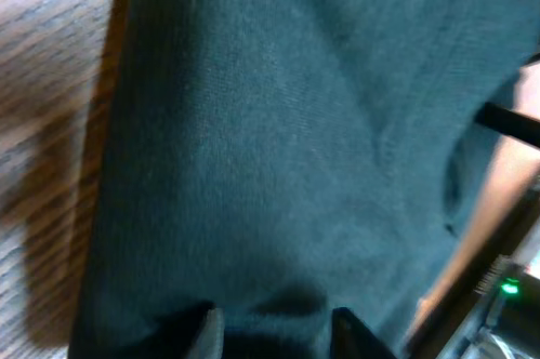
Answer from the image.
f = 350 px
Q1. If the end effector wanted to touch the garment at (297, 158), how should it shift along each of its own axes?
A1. right by 8 mm, up by 27 mm, forward by 54 mm

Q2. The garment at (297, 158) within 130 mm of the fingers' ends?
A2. yes

